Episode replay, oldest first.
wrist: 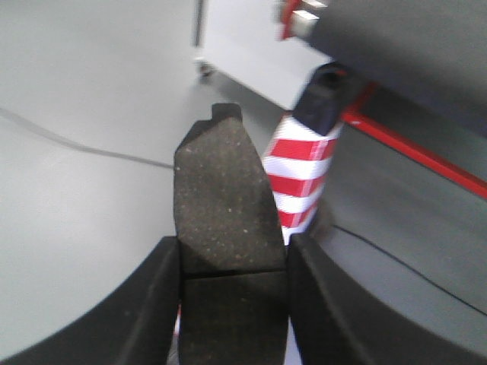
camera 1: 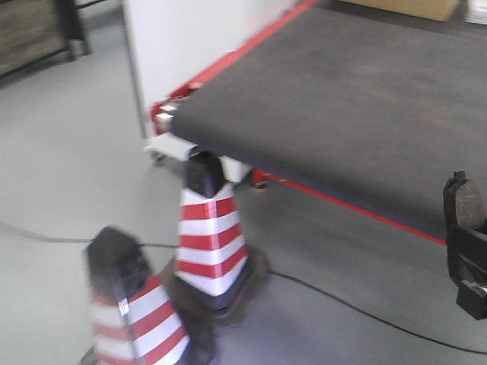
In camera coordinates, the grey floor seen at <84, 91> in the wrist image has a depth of 1501 millimeters.
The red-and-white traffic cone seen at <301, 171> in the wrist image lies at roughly 915 millimeters from the camera.
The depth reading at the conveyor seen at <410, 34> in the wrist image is 636 millimeters.
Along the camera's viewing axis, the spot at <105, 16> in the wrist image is 1829 millimeters out.
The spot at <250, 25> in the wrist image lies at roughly 1235 millimeters from the camera.
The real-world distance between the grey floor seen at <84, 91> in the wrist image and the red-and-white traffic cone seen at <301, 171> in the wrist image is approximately 1006 millimeters.
